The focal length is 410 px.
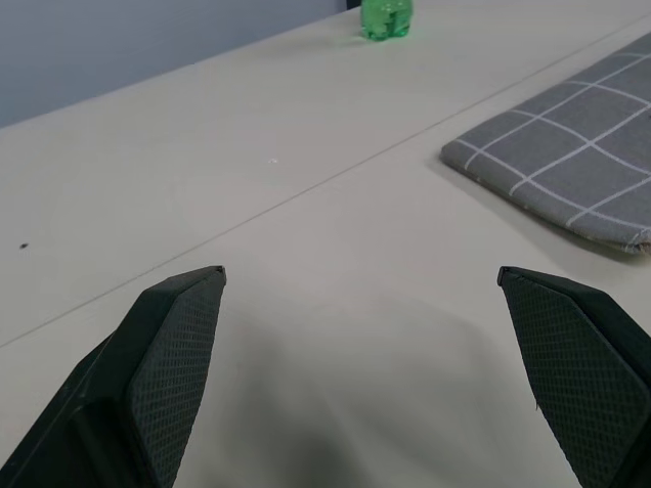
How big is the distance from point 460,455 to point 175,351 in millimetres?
85

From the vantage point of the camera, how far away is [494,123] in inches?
9.76

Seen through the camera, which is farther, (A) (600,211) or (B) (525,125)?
(B) (525,125)

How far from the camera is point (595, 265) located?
0.17 metres

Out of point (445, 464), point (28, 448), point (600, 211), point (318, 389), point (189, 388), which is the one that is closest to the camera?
point (28, 448)

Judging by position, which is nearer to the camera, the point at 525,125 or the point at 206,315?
the point at 206,315

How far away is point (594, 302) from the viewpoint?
0.238 feet

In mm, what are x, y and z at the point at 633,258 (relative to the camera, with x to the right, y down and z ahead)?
(127, 6, 165)

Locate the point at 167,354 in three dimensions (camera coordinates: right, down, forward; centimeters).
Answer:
(-2.7, 1.9, 6.8)

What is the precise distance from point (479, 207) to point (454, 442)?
127 mm

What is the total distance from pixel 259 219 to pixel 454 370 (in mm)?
141

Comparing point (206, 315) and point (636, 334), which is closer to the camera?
point (636, 334)

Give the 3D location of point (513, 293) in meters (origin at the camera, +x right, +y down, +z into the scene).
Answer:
(0.044, 0.012, 0.094)

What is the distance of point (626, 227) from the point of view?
6.71 inches

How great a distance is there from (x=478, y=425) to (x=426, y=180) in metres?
0.15

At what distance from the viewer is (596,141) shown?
0.22m

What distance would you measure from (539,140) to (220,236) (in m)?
0.19

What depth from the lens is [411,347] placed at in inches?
5.71

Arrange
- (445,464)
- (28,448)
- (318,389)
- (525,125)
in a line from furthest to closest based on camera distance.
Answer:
1. (525,125)
2. (318,389)
3. (445,464)
4. (28,448)

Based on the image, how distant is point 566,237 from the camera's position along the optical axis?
0.18m

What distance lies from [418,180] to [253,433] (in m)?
0.16

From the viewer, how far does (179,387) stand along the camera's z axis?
0.07m

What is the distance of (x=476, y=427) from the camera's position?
0.11 meters
